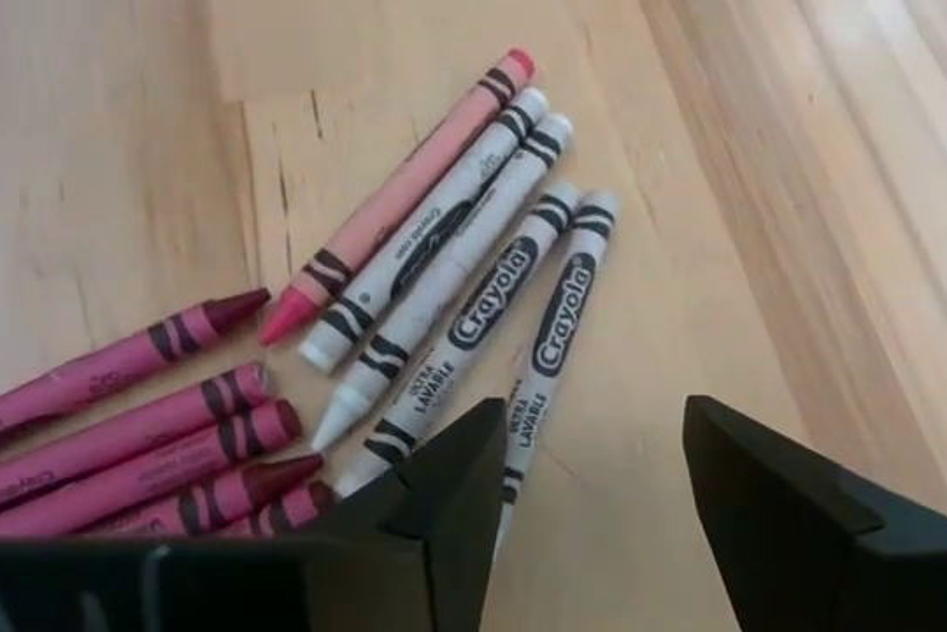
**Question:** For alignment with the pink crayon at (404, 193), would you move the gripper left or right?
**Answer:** Left.

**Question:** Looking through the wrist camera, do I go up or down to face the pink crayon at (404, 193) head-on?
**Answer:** Up.

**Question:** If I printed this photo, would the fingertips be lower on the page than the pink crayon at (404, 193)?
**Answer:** Yes.

